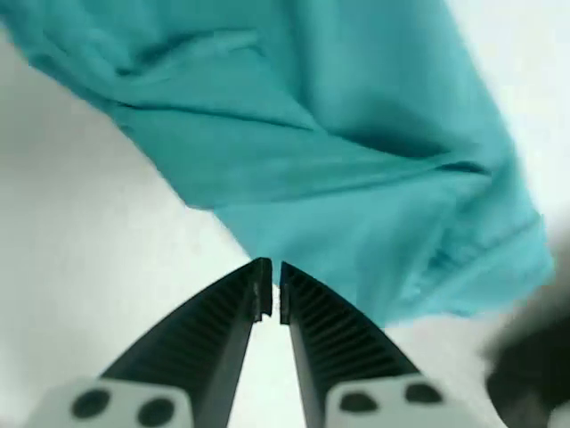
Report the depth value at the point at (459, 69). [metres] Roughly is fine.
0.16
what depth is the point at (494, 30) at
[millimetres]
155
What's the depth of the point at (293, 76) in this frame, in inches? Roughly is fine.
6
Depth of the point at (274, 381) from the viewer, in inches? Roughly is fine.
9
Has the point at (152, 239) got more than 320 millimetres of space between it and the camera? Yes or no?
No
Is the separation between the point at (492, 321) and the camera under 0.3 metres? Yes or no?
Yes
